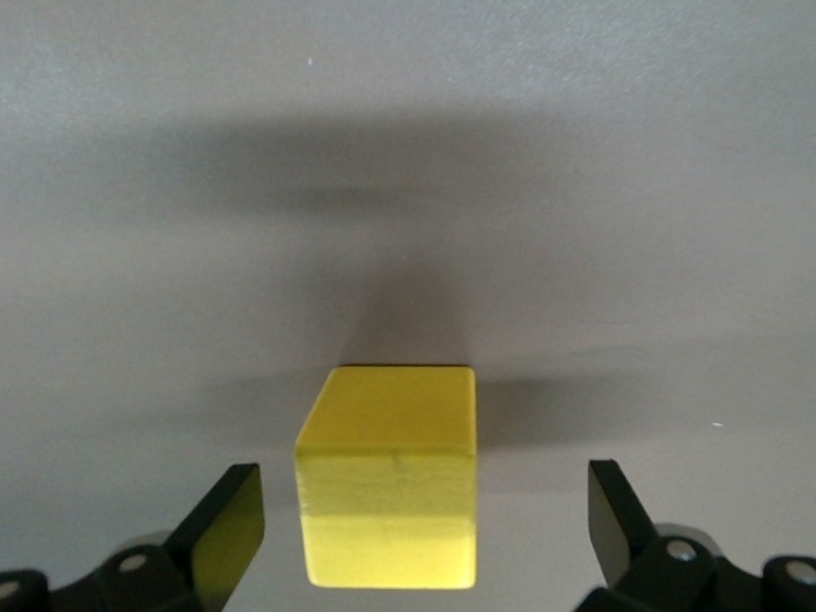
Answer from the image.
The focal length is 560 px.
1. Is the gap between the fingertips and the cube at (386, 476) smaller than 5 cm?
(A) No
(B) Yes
B
